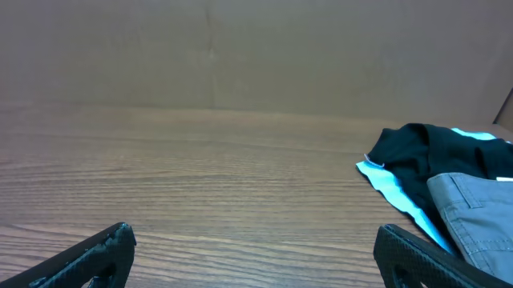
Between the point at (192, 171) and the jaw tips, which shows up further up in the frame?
the point at (192, 171)
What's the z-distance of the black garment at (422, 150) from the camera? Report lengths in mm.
approximately 386 mm
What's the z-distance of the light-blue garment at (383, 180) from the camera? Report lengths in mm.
approximately 393 mm
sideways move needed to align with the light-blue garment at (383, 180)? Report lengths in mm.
194 mm right
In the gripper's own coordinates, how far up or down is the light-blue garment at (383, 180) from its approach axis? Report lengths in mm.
144 mm down
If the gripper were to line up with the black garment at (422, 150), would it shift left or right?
right
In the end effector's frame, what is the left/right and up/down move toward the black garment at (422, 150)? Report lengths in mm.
250 mm right; 100 mm down
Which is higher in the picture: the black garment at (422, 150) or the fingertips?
the black garment at (422, 150)
